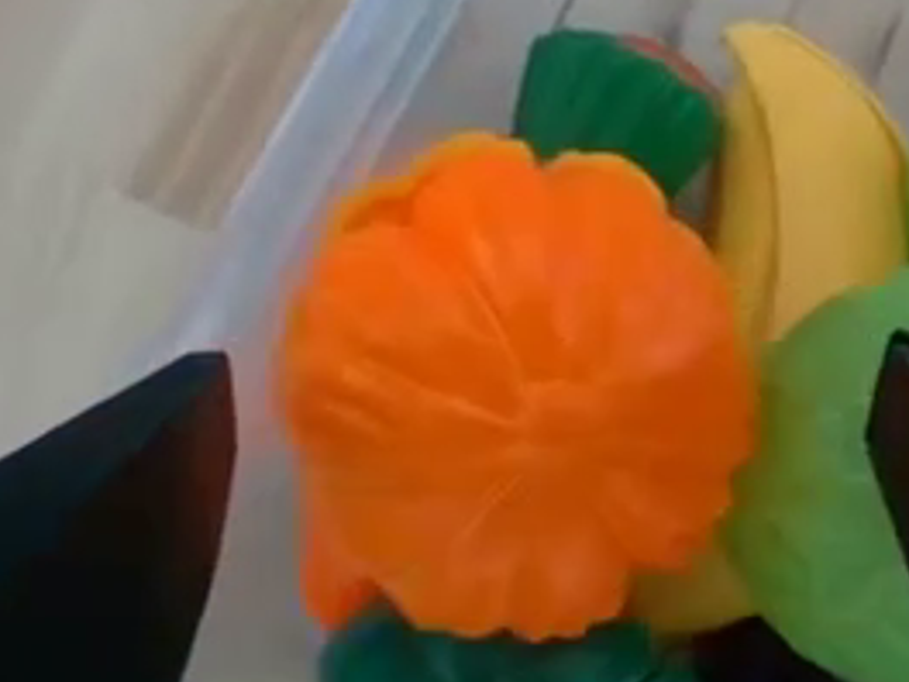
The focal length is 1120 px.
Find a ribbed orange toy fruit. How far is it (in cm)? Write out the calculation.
Location: (518, 397)
Edges: (276, 371), (750, 405)
Span in pixels = sqrt((750 - 276)**2 + (405 - 371)**2) = 475 px
Physical span ~ 5.0 cm
Depth = focal length * physical span / span in pixels = 1120 * 5.0 / 475 = 11.8 cm
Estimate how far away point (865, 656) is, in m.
0.115
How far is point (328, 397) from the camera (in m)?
0.112
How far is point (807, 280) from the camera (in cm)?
15.2
